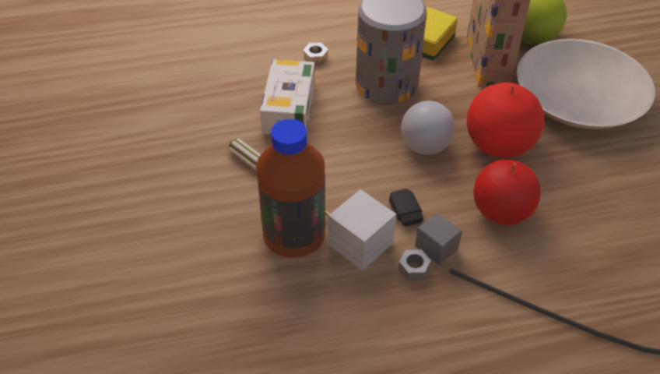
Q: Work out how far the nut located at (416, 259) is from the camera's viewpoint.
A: About 70.2 cm
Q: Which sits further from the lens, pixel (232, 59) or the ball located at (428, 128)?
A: Pixel (232, 59)
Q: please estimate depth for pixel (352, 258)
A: About 70.0 cm
